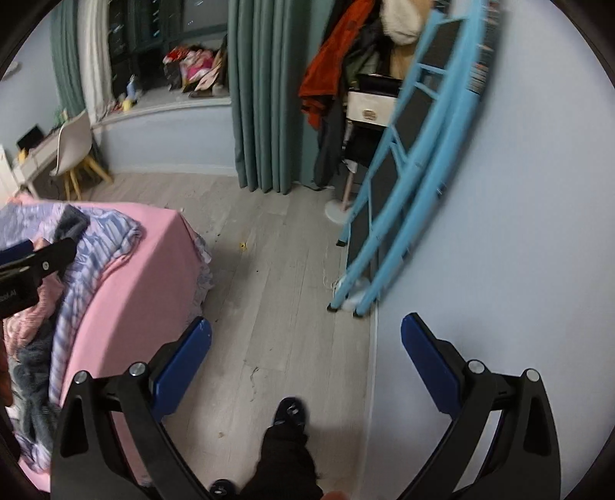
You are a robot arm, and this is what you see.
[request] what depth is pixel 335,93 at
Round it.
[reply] about 75 centimetres
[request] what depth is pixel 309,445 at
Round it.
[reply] about 66 centimetres
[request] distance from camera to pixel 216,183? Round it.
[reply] about 153 centimetres
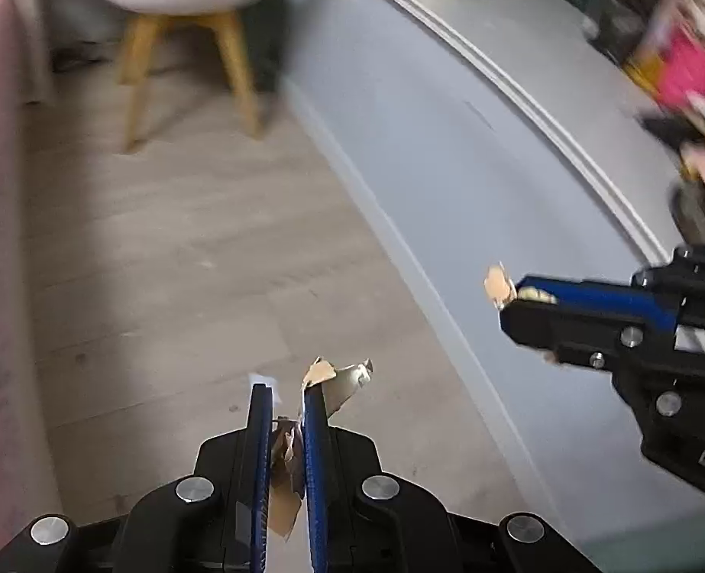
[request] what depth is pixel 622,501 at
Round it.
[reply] about 67 centimetres
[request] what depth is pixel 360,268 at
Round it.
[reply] about 115 centimetres
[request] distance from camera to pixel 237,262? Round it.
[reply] about 107 centimetres
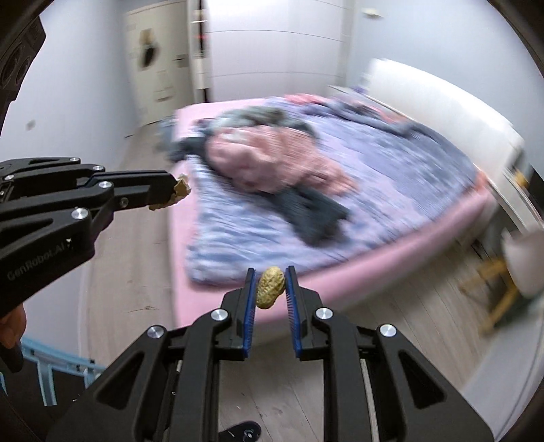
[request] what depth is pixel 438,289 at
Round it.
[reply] about 94 centimetres
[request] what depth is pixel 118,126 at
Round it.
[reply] about 176 centimetres
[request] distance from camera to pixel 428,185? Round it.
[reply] about 83 centimetres
